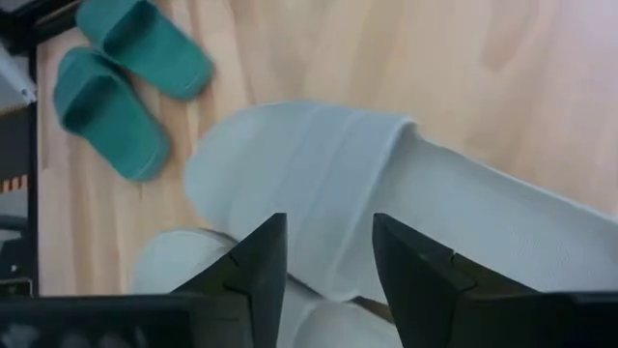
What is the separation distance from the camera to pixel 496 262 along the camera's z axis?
0.180 meters

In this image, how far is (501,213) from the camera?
182mm

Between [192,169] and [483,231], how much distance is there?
0.609 feet

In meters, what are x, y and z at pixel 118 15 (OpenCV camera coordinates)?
(-0.262, -0.216, 0.433)

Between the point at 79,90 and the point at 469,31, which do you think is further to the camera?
the point at 79,90

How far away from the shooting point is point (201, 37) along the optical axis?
461 millimetres

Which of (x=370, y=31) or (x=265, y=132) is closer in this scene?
(x=265, y=132)

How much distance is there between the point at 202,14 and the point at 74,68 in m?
0.196

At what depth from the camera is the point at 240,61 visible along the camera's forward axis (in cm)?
43.3

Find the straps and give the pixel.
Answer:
[319,165]

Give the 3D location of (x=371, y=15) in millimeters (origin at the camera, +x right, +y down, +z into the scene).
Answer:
(47, -114, 231)

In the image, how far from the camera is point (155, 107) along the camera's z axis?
0.457m

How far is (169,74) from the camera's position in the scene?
43.2 centimetres

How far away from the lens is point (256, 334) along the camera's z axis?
66 millimetres

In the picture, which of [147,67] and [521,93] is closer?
[521,93]

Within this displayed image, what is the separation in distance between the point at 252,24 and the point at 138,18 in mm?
165

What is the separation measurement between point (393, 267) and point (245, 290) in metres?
0.043

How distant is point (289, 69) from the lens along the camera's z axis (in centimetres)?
41.0
